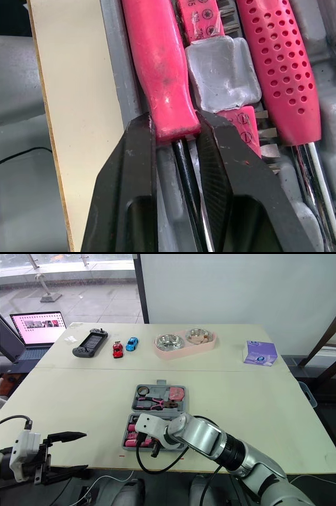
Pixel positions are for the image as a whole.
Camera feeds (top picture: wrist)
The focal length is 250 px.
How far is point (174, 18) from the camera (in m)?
0.105
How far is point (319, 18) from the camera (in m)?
0.104
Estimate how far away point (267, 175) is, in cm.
6.2
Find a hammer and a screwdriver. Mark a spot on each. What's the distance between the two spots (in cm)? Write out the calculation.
Hammer: pixel (156, 54), depth: about 9.4 cm
Screwdriver: pixel (270, 41), depth: about 10.1 cm
Difference across the image: about 4.8 cm
Depth difference = 10.1 - 9.4 = 0.7 cm
Straight-line distance = sqrt(difference across the image^2 + depth difference^2) = sqrt(4.8^2 + 0.7^2) = 4.9 cm
